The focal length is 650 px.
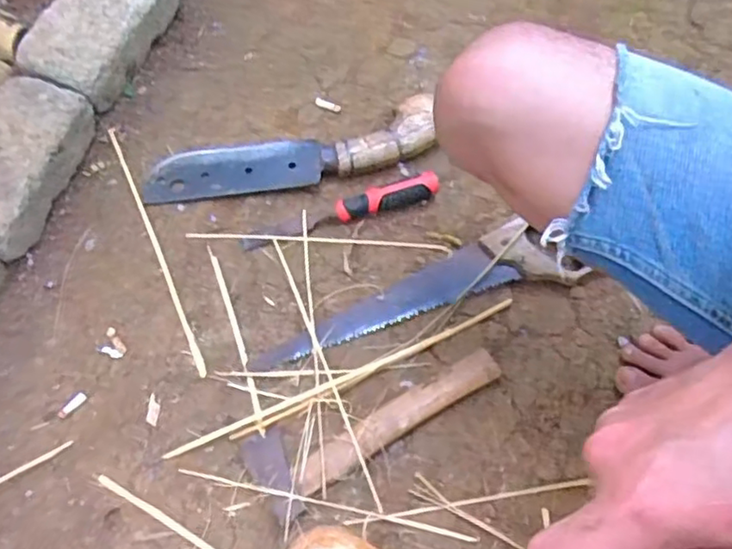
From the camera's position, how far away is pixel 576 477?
644 millimetres

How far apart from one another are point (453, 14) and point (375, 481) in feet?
2.040

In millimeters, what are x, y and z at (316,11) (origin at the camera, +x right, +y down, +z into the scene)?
(-69, -365, 896)

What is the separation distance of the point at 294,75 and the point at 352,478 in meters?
0.519

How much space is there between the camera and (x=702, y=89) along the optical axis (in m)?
0.443

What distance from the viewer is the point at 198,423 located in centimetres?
67.4

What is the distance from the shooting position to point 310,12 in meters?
0.893

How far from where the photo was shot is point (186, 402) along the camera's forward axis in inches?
26.93

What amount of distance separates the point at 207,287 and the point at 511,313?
1.125 feet

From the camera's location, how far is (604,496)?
245mm

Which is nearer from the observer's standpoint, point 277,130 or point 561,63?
point 561,63

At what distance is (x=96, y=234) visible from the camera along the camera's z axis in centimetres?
75.8

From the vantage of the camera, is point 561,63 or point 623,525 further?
point 561,63

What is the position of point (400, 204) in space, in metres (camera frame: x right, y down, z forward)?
(0.041, -0.082, 0.758)

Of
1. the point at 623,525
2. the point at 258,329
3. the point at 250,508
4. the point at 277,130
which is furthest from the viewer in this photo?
the point at 277,130

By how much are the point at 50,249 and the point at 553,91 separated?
0.594 meters

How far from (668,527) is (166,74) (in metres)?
0.803

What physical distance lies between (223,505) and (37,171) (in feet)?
1.366

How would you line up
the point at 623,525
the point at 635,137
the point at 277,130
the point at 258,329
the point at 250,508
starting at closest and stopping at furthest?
the point at 623,525 < the point at 635,137 < the point at 250,508 < the point at 258,329 < the point at 277,130

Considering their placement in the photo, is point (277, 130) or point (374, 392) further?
point (277, 130)

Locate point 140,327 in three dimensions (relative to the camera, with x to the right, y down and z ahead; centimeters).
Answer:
(-25.1, 5.9, 71.9)

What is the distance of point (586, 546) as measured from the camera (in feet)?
0.792

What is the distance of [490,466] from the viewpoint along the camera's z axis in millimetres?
656
